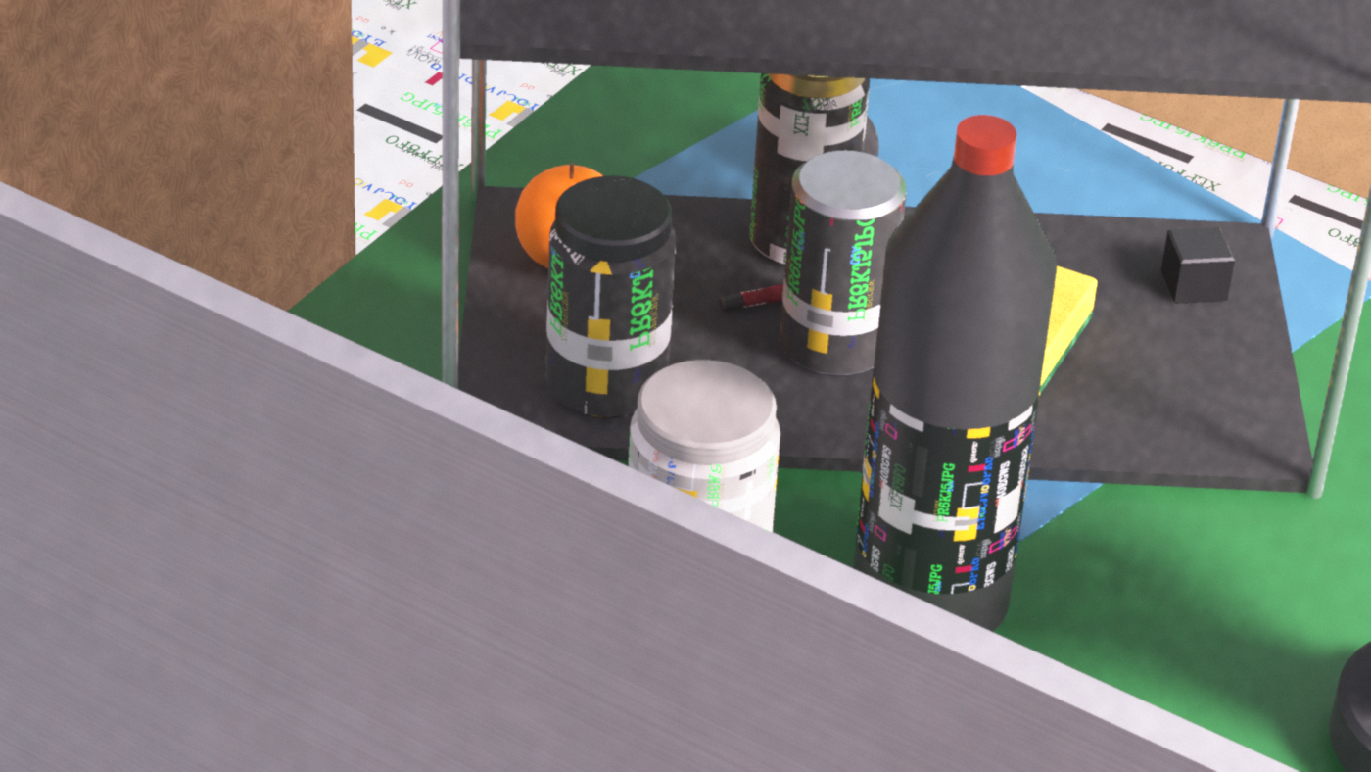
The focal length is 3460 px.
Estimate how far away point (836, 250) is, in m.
1.981
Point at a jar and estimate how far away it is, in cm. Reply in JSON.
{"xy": [608, 294], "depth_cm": 194.0}
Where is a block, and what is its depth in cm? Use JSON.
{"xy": [1198, 265], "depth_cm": 209.6}
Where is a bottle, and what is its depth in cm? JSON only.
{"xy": [957, 384], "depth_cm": 176.6}
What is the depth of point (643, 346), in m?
1.972
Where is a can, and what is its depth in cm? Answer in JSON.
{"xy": [837, 260], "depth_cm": 198.6}
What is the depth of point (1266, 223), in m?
2.178
